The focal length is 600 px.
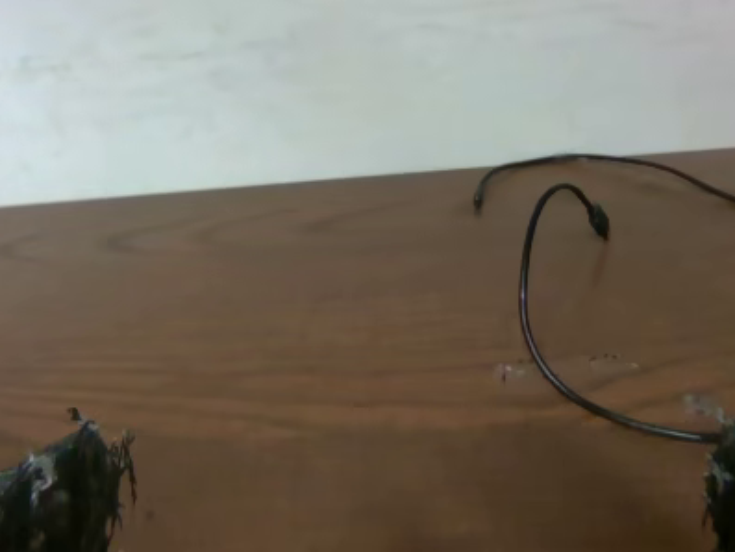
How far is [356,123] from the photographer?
1.951ft

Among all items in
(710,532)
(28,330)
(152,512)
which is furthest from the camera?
(28,330)

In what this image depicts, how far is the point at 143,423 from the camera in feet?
1.19

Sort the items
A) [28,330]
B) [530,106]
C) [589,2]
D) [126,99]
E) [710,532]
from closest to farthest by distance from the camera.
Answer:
[710,532]
[28,330]
[589,2]
[530,106]
[126,99]

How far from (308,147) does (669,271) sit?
1.189 feet

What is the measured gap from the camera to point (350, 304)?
1.424 ft

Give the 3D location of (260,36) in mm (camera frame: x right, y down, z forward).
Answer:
(-100, -224, 562)

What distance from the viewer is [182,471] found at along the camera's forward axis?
12.79 inches

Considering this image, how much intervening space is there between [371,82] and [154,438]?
37.7 centimetres

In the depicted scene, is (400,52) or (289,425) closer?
(289,425)

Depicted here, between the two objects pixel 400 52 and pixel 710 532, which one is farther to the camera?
pixel 400 52

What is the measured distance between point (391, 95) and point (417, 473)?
387 mm

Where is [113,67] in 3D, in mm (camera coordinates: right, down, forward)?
(-247, -204, 594)

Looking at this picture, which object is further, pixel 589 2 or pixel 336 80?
pixel 336 80

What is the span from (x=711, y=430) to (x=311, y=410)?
213 mm

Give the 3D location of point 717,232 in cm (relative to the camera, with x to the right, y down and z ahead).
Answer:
(27.0, -3.4, 44.7)

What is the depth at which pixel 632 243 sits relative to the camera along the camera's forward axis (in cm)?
45.2

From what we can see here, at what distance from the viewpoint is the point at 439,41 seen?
1.791 feet

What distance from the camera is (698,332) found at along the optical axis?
0.36 meters

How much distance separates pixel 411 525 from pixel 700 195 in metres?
0.39

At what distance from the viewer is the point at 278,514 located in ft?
0.96

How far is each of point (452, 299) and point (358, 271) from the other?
0.09 m

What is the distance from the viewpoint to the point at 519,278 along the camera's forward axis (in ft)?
1.42
